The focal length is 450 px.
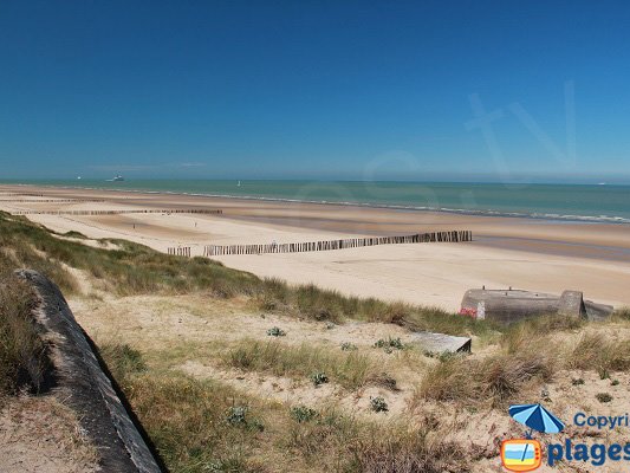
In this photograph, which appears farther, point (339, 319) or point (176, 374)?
point (339, 319)

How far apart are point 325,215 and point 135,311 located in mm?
46664

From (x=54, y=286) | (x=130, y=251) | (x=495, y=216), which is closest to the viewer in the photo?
(x=54, y=286)

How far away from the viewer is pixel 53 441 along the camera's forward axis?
347cm

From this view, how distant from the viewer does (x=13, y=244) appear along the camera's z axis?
582 inches

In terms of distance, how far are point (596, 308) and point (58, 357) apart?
480 inches

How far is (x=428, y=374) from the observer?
618 cm

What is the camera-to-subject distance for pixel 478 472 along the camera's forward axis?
438 cm

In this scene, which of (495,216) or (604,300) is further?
(495,216)

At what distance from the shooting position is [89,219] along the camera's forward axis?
47849 mm

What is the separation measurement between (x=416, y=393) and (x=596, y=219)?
57104mm

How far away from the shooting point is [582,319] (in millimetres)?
9842

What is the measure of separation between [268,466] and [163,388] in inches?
79.4

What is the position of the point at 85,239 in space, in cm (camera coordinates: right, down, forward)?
(-1290, 17, 2547)

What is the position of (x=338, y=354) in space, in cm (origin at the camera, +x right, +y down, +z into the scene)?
(42, 206, 791)

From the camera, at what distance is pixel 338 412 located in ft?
18.3

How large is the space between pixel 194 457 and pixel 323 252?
24.9 m

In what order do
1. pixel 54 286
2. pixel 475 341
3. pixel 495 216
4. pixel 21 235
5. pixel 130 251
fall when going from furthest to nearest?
pixel 495 216
pixel 130 251
pixel 21 235
pixel 475 341
pixel 54 286

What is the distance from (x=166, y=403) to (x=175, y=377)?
116 centimetres

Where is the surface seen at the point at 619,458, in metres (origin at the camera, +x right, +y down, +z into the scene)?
(3.13, 2.27, 4.63)

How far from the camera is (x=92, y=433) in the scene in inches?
141

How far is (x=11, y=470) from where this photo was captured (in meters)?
3.14

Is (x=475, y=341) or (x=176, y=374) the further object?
(x=475, y=341)
